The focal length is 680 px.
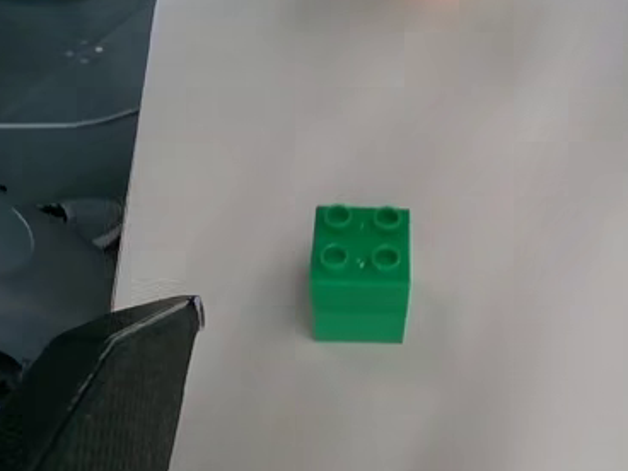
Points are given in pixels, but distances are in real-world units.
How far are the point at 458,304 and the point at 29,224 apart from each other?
291 mm

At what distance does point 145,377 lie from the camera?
0.081 metres

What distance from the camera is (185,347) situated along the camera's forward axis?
3.72 inches

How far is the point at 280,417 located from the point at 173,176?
0.369 feet

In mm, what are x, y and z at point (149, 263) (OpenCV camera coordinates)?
(-57, 10, 247)

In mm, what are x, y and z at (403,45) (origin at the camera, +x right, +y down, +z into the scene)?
(43, -90, 324)

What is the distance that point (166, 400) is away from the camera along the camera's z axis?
0.290ft

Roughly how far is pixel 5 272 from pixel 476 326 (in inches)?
11.23

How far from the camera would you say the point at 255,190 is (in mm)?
269

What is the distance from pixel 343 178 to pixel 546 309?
3.73 inches

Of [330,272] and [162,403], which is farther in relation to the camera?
[330,272]

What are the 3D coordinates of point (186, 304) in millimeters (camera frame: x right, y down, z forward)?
(-17, 10, 96)

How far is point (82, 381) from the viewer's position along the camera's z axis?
0.223 feet

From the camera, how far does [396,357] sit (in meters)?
0.219

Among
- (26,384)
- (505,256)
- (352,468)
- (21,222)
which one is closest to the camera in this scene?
(26,384)

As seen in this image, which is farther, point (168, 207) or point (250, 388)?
point (168, 207)

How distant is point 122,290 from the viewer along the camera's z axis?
241mm

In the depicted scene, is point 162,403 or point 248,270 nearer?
point 162,403

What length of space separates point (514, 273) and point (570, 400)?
2.01 inches

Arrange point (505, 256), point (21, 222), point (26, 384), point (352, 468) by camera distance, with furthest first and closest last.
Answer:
1. point (21, 222)
2. point (505, 256)
3. point (352, 468)
4. point (26, 384)

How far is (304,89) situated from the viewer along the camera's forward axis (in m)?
0.307

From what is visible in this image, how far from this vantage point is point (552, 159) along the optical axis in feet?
0.892

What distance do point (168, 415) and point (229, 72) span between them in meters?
0.247
